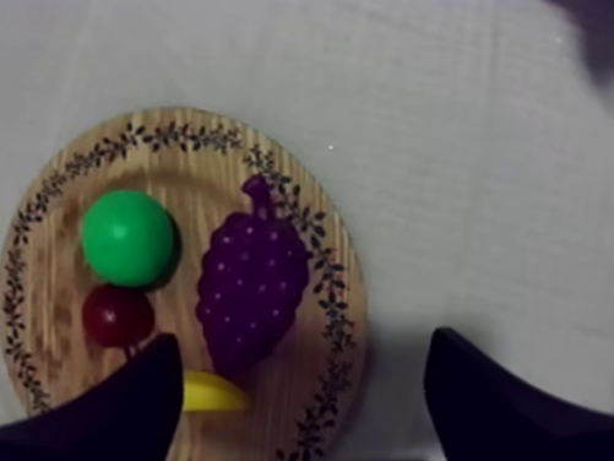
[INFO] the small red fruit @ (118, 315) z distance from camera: 315mm
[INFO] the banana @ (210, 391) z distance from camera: 312mm
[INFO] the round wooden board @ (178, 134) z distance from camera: 356mm
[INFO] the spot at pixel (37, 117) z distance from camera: 393mm
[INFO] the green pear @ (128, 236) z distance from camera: 298mm
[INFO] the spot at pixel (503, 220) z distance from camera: 314mm
